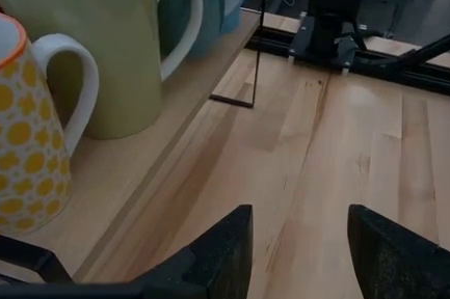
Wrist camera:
[request] How far left or right of the fingertips is the yellow-dotted mug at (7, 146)?
[A] 0.137 m to the left
[B] 0.137 m to the right
[reply] [A] 0.137 m to the left
[request] Looking at the wrist camera feed, what's the up/down separation between the yellow-dotted mug and the gripper's pointing line?
[reply] 0.009 m up.
[request] Along the tool's pointing axis, how far past the tip is the yellow-dotted mug?
[A] 0.030 m
[B] 0.054 m
[C] 0.017 m
[reply] [B] 0.054 m
